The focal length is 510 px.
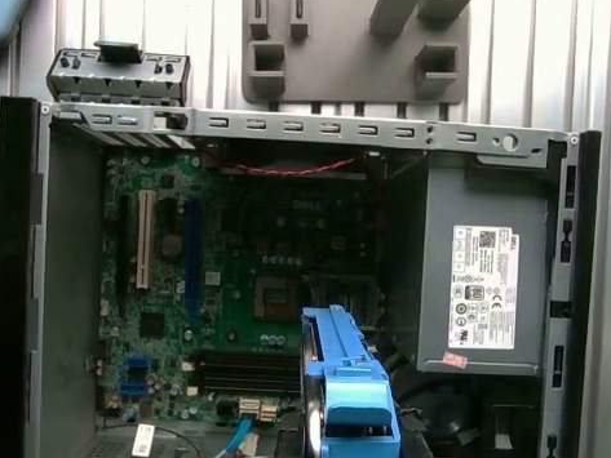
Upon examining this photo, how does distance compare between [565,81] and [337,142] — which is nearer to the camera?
[337,142]

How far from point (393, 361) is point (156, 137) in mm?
276

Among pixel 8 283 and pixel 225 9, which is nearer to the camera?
pixel 8 283

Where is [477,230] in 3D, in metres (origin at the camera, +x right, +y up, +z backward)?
(0.108, -0.001, -0.320)

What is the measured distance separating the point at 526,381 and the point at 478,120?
0.26m

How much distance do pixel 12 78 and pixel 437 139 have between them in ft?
1.30

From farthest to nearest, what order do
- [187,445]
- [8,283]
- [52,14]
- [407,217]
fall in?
[52,14] > [187,445] > [407,217] > [8,283]

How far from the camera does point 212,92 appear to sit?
0.48 metres

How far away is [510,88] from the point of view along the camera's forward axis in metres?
0.48

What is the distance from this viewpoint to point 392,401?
0.14 meters

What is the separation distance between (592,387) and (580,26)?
34.6 centimetres

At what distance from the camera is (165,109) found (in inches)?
11.92

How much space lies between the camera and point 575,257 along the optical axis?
311mm

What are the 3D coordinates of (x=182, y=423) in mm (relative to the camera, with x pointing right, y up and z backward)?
(-111, -177, -456)

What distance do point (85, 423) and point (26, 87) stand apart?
0.31 meters

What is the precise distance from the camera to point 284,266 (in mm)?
457

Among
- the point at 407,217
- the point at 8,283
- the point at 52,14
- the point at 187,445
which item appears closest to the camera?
the point at 8,283

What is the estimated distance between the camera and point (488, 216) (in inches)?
12.62

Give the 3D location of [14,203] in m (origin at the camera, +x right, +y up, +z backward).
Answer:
(-0.171, 0.015, -0.299)

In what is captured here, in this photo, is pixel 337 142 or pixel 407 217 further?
pixel 407 217

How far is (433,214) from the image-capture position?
320 mm

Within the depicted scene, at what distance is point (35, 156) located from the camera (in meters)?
0.30

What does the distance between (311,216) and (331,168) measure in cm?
15.2
